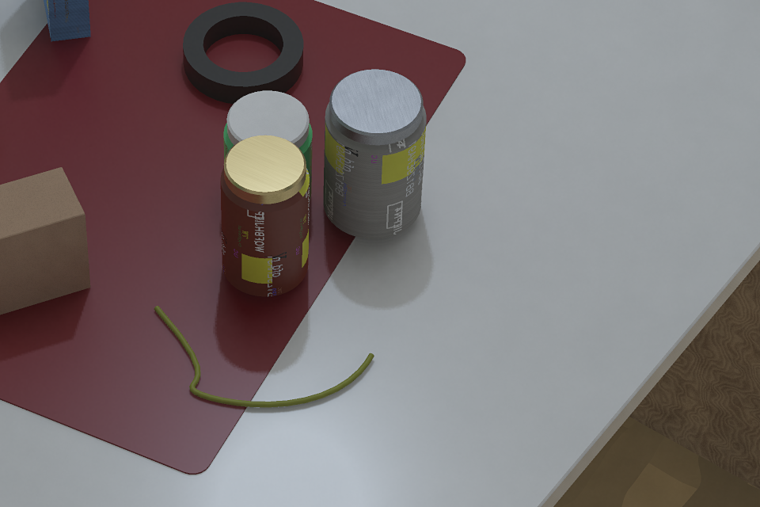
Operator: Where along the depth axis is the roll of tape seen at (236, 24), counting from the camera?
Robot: I'd say 8.8 ft.
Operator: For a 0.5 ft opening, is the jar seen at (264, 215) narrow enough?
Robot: Yes
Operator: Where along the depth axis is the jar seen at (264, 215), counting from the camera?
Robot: I'd estimate 7.8 ft.
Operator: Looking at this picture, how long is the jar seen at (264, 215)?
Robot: About 0.5 ft.
